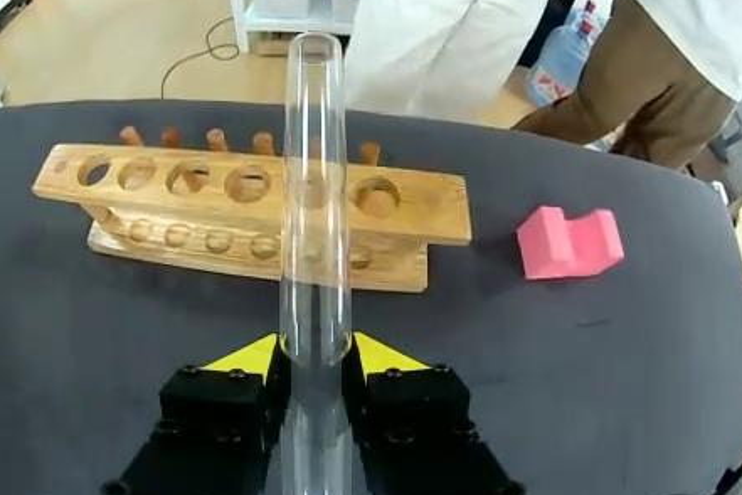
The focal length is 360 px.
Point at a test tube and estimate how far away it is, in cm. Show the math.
Pixel: (317, 320)
Opposite edges: (280, 316), (349, 316)
Span in the image = 349 - 280 = 69 px
True span ≈ 2.0 cm
Distance = focal length × true span / span in the image = 360 × 2.0 / 69 = 10.4 cm
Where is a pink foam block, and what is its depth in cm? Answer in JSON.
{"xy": [581, 246], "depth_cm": 22.2}
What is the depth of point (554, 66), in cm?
121.9
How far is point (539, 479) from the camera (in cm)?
15.6
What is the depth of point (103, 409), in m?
0.17
